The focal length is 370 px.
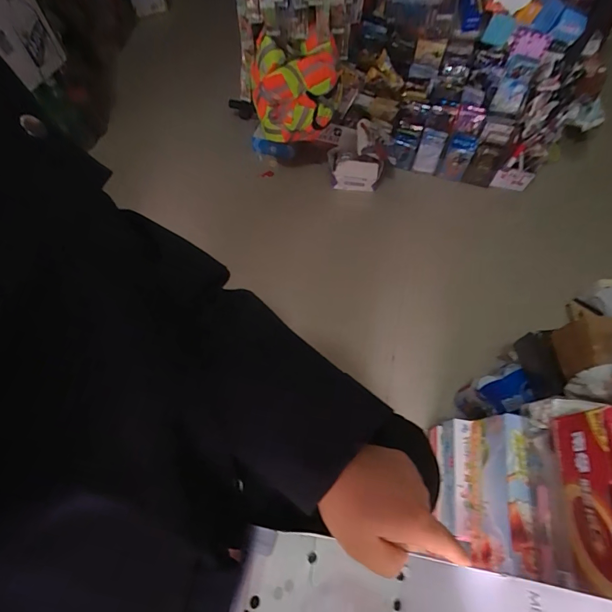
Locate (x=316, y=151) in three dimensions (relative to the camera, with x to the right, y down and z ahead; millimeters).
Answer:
(31, -462, 1108)

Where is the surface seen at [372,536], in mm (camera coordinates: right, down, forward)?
(49, 170, 272)

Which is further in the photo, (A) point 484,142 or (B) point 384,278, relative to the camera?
(B) point 384,278

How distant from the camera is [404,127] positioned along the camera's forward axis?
3.486ft

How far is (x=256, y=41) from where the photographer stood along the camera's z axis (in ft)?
3.035

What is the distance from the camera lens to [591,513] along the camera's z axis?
41.3 cm

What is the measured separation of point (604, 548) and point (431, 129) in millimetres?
999

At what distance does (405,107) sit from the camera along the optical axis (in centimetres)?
102.1

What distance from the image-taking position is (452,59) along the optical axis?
1.014 metres

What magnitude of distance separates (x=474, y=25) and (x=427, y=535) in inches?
48.97

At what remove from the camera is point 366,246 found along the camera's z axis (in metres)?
1.409

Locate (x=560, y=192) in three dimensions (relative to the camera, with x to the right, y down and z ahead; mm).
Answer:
(962, -428, 1396)

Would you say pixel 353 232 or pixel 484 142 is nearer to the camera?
pixel 484 142

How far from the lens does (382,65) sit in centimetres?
98.7

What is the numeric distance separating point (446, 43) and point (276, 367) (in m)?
1.078

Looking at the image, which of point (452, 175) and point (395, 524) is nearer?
point (395, 524)

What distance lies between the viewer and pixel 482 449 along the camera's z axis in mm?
589

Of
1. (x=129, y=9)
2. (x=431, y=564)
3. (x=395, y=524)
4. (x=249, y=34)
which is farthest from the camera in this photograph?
(x=129, y=9)

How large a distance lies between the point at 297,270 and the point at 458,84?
953 millimetres

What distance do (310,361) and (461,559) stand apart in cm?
19.3

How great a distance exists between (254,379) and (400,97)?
3.246 feet

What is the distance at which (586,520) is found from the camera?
1.365ft

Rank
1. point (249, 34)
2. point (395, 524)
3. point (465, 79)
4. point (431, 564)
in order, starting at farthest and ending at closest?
point (465, 79), point (249, 34), point (431, 564), point (395, 524)
